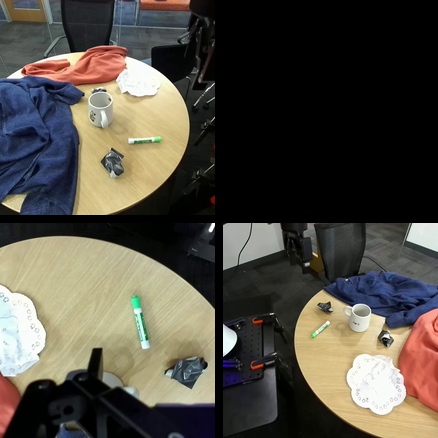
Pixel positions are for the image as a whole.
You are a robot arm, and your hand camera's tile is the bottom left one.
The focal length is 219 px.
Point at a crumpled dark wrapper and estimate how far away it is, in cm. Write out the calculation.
Location: (186, 370)
Edge pixels: (177, 380), (195, 357)
Size in the image = sqrt((195 - 177)^2 + (380 - 357)^2) = 29 px
Real size ≈ 6.7 cm
Depth = focal length * real size / size in the image = 219 * 6.7 / 29 = 50.6 cm
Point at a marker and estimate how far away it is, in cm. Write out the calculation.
Location: (140, 323)
Edge pixels: (134, 295), (146, 348)
Size in the image = sqrt((146 - 134)^2 + (348 - 295)^2) = 54 px
Real size ≈ 12.0 cm
Depth = focal length * real size / size in the image = 219 * 12.0 / 54 = 48.7 cm
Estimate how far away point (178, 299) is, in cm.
47.1
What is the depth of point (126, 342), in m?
0.505
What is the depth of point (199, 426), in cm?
8.4
